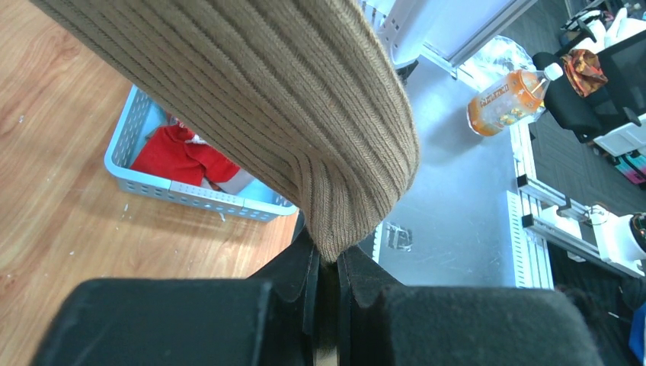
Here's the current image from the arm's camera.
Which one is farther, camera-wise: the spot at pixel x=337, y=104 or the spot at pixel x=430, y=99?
the spot at pixel x=430, y=99

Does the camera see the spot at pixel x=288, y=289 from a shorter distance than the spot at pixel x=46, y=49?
yep

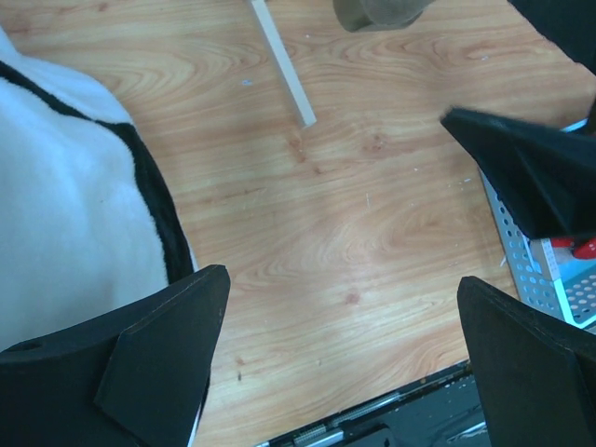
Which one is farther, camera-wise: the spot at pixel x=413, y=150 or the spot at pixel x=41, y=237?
the spot at pixel x=413, y=150

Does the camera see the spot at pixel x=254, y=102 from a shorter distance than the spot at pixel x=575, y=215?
nope

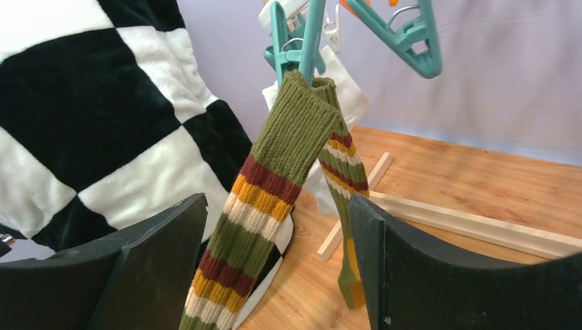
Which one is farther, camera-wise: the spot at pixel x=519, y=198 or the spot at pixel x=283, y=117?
the spot at pixel x=519, y=198

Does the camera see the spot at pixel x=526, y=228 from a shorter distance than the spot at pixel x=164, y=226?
nope

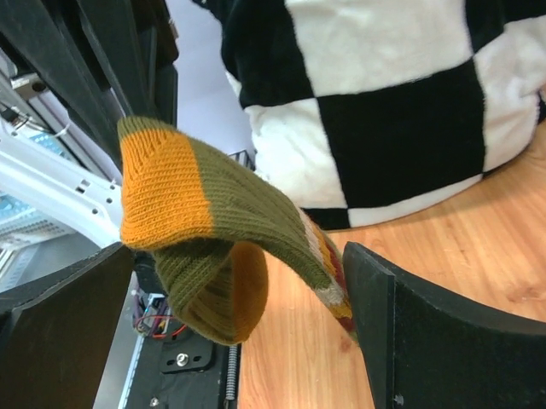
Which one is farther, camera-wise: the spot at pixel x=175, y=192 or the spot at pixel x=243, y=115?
the spot at pixel x=243, y=115

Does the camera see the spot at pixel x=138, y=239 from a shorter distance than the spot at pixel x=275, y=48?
yep

